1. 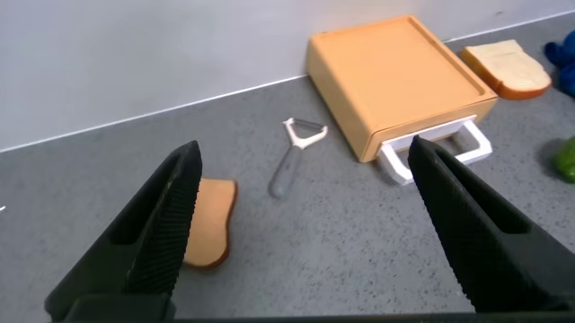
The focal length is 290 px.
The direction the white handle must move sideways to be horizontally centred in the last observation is left.
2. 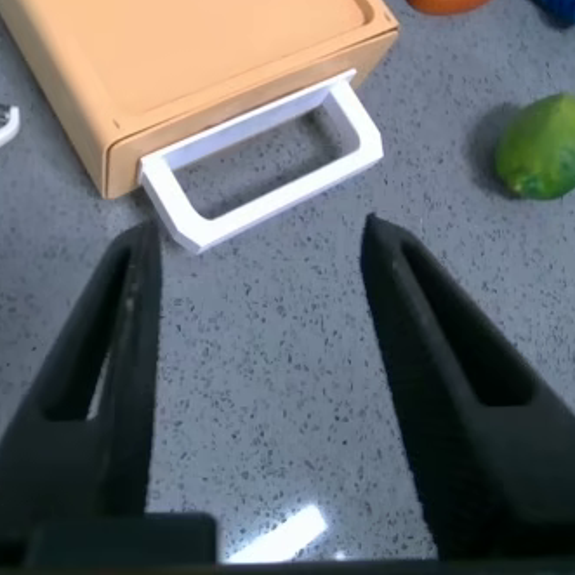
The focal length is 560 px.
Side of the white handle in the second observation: left.
